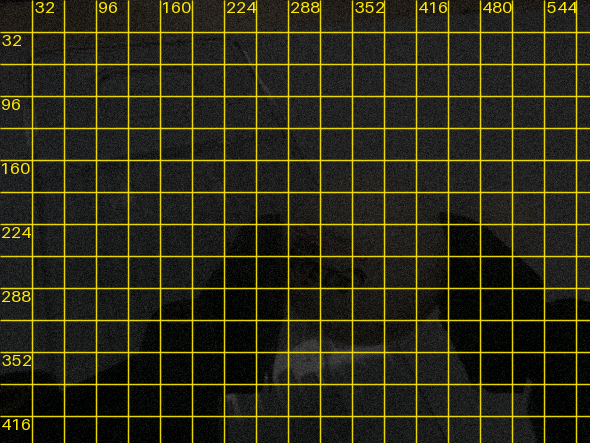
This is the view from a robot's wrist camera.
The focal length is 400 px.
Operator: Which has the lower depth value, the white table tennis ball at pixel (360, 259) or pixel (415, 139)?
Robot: The white table tennis ball at pixel (360, 259)
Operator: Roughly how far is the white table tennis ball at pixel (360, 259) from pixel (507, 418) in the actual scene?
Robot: 0.180 m
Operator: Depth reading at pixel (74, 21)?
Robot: 0.354 m
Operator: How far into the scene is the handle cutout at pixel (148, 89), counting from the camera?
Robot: 0.262 m
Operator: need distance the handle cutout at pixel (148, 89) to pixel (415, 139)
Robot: 0.188 m
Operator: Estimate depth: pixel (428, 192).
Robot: 0.266 m
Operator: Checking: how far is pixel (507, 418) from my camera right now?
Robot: 0.191 m
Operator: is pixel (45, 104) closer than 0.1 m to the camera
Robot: No
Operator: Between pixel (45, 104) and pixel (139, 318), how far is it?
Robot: 0.115 m
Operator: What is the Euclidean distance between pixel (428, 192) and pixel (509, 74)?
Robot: 0.186 m
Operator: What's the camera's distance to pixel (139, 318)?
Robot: 0.199 m
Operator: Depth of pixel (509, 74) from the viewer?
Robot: 0.359 m
